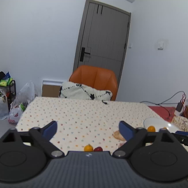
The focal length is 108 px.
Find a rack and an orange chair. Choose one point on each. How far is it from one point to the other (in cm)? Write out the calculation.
Rack: at (2, 86), depth ≈ 129.8 cm
Orange chair: at (94, 78), depth ≈ 108.6 cm
Gap across the image ≈ 142.3 cm
Depth gap = 129.8 - 108.6 = 21.2 cm
Distance = √(gap across the image² + depth gap²) = √(142.3² + 21.2²) = 143.9 cm
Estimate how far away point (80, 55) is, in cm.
165.7
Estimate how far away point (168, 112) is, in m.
0.636
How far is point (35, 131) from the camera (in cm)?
8.6
